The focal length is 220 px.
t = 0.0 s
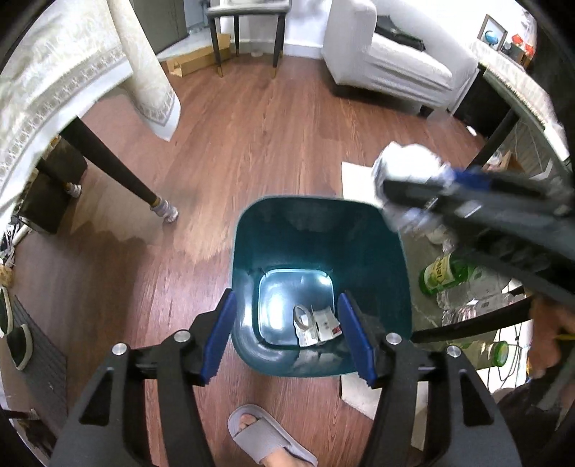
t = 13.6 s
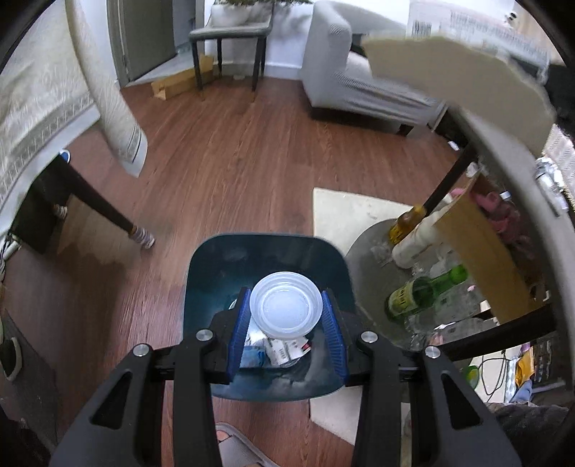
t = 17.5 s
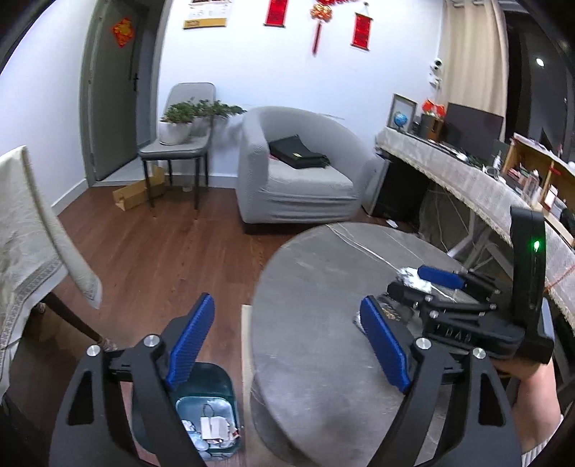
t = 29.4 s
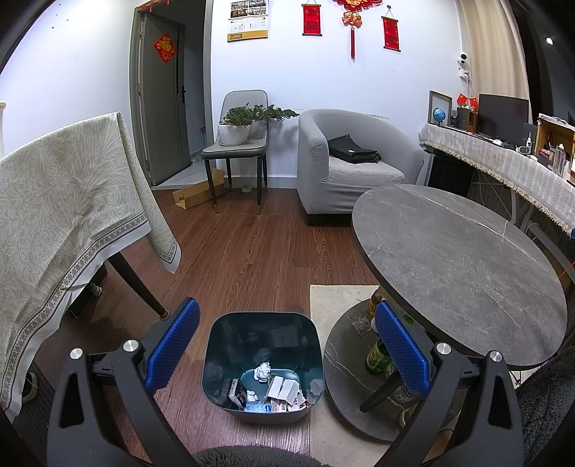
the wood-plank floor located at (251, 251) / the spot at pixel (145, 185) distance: 73.0 cm
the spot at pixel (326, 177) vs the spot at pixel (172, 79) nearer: The spot at pixel (326, 177)
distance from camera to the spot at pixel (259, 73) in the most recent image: 132.8 cm
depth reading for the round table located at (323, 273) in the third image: 32.0 cm
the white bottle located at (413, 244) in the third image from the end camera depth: 41.4 cm
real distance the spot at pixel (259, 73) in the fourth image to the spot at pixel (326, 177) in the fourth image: 105.5 cm
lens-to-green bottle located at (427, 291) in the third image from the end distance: 32.6 cm
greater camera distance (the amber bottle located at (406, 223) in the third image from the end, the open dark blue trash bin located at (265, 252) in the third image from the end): The amber bottle
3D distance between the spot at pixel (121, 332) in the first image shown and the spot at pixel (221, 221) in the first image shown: 43.1 cm
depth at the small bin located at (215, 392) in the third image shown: 52.7 cm
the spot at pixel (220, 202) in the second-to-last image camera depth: 149.9 cm
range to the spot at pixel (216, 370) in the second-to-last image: 40.1 cm
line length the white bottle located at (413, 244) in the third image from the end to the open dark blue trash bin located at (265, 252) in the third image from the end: 31.0 cm
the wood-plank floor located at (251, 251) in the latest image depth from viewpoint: 111.4 cm
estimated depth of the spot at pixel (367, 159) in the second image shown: 88.2 cm
